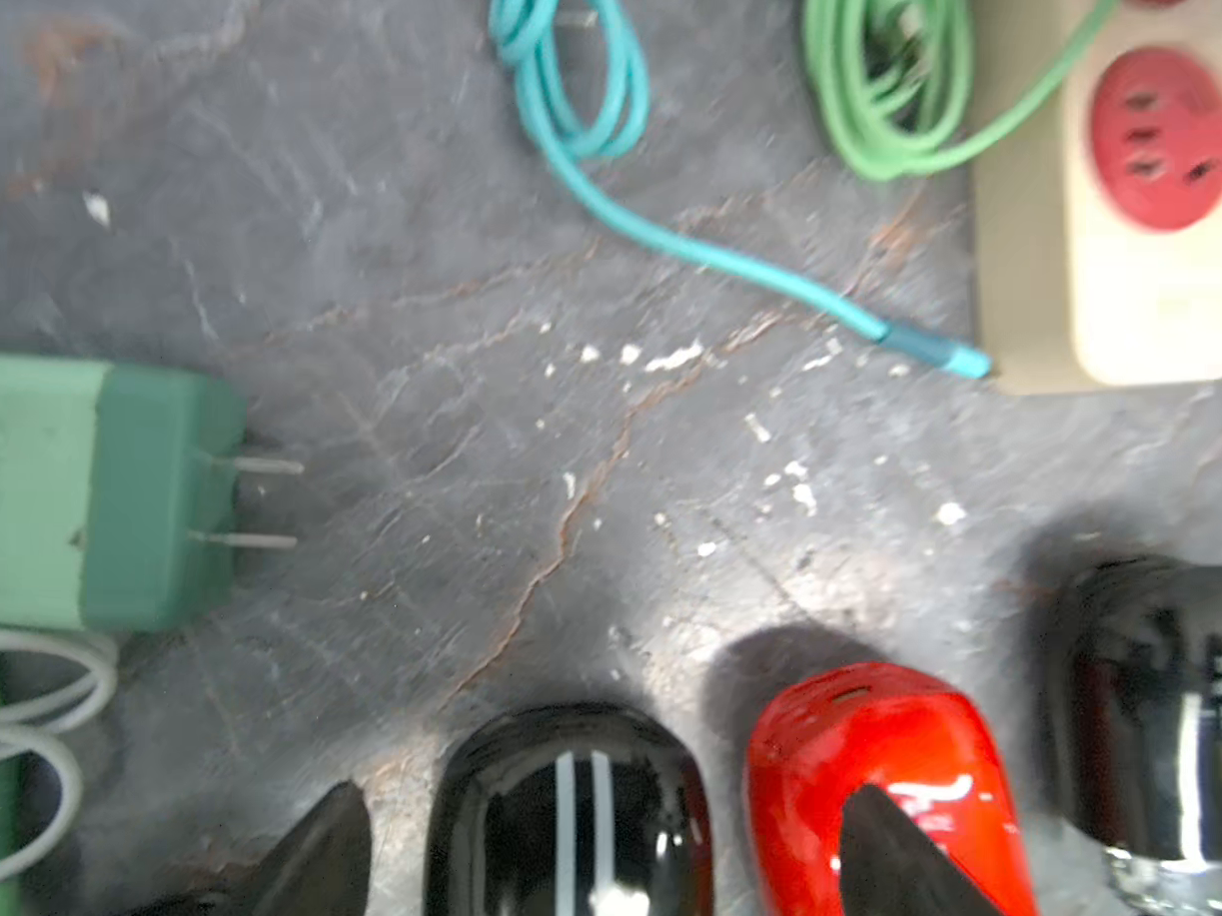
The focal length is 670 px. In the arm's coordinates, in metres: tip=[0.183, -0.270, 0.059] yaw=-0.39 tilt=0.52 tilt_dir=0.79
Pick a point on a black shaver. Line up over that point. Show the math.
Black shaver: at (571, 860)
Going straight down, the gripper lands at: (571, 706)
Error right in the image ~ -0.002 m
Error up in the image ~ -0.021 m
Image right, in the arm's axes = (cos(yaw), sin(yaw)) = (cos(-0.39), sin(-0.39)) = (0.925, -0.380)
Image up, in the arm's axes = (-sin(yaw), cos(yaw)) = (0.380, 0.925)
Move = error right * image right + error up * image up = -0.002 * (0.925, -0.380) + (-0.021) * (0.380, 0.925) = (-0.010, -0.019) m
Goal = tip + move = (0.183, -0.270) + (-0.010, -0.019) = (0.173, -0.289) m
Length of the move = sqrt((-0.010)**2 + (-0.019)**2) = 0.021 m
Lined up already (within 0.02 m)? 0.021 >= 0.02, so no
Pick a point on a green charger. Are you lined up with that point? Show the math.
Green charger: at (48, 489)
Going straight down, the gripper lands at: (571, 706)
Error right in the image ~ -0.084 m
Error up in the image ~ 0.041 m
Image right, in the arm's axes = (cos(yaw), sin(yaw)) = (cos(-0.39), sin(-0.39)) = (0.925, -0.380)
Image up, in the arm's axes = (-sin(yaw), cos(yaw)) = (0.380, 0.925)
Move = error right * image right + error up * image up = -0.084 * (0.925, -0.380) + 0.041 * (0.380, 0.925) = (-0.062, 0.070) m
Goal = tip + move = (0.183, -0.270) + (-0.062, 0.070) = (0.121, -0.200) m
Length of the move = sqrt((-0.062)**2 + 0.070**2) = 0.094 m
Lined up (within 0.02 m)? 0.094 >= 0.02, so no
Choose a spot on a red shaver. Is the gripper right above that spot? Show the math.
Red shaver: at (879, 753)
Going straight down, the gripper lands at: (571, 706)
Error right in the image ~ 0.059 m
Error up in the image ~ -0.010 m
Image right, in the arm's axes = (cos(yaw), sin(yaw)) = (cos(-0.39), sin(-0.39)) = (0.925, -0.380)
Image up, in the arm's axes = (-sin(yaw), cos(yaw)) = (0.380, 0.925)
Move = error right * image right + error up * image up = 0.059 * (0.925, -0.380) + (-0.010) * (0.380, 0.925) = (0.051, -0.032) m
Goal = tip + move = (0.183, -0.270) + (0.051, -0.032) = (0.234, -0.302) m
Length of the move = sqrt(0.051**2 + (-0.032)**2) = 0.060 m
Lined up (within 0.02 m)? 0.060 >= 0.02, so no
